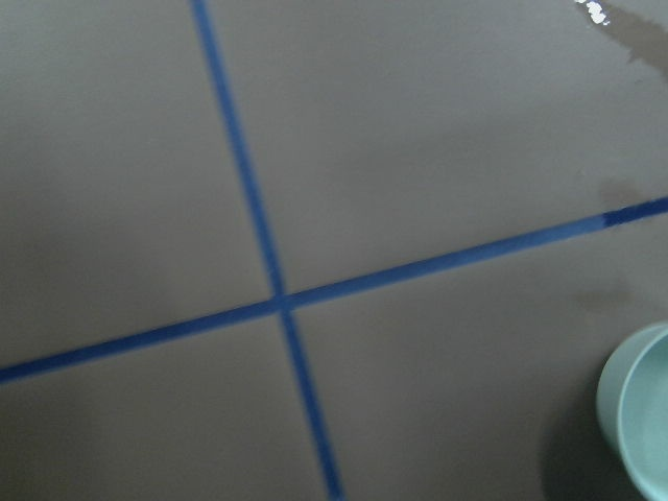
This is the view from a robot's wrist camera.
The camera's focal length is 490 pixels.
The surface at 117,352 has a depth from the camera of 31.1 centimetres.
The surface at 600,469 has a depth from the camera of 30.9 centimetres.
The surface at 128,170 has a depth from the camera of 31.4 centimetres.
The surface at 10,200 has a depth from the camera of 31.4 centimetres.
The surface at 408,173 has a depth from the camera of 31.3 centimetres.
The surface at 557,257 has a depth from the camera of 31.0 centimetres.
